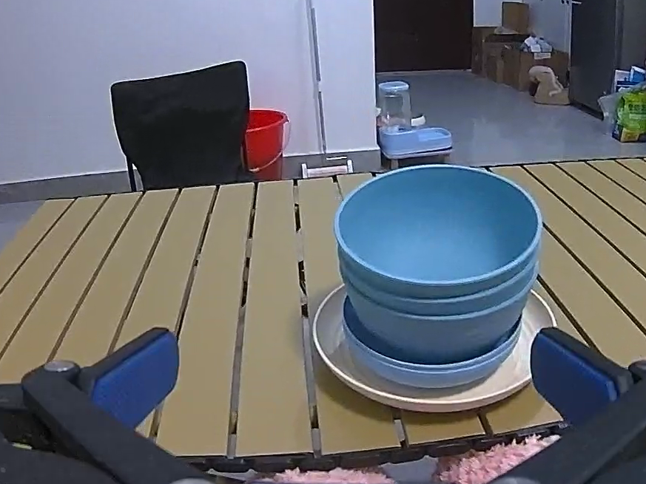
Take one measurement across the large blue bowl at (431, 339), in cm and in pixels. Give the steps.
Real span ≈ 10.4 cm
Edge pixels: (364, 326), (513, 324)
Span in the image = √((513 - 364)² + (326 - 324)²) = 149 px
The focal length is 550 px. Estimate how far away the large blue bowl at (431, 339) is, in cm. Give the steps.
Depth = focal length · real span / span in the image = 550 · 10.4 / 149 = 38.4 cm
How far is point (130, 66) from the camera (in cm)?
197.8
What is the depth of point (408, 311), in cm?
34.6
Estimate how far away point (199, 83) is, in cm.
130.1
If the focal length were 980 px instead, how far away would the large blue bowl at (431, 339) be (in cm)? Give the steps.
Depth = focal length · real span / span in the image = 980 · 10.4 / 149 = 68.4 cm
